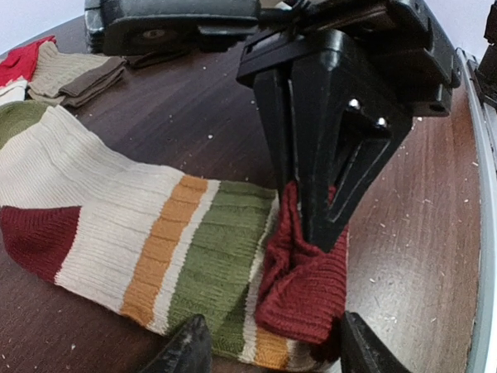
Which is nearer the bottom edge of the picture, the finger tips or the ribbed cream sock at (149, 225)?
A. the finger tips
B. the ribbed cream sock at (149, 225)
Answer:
A.
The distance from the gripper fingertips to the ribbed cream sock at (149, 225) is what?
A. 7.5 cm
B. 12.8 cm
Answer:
A.
